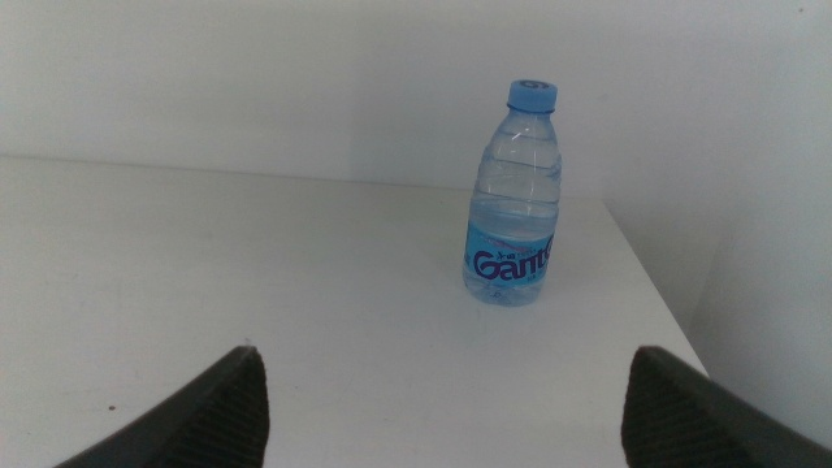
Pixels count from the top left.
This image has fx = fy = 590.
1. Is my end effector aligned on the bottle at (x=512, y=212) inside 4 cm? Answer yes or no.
No.
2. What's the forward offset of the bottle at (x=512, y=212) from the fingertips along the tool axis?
Approximately 0.292 m.
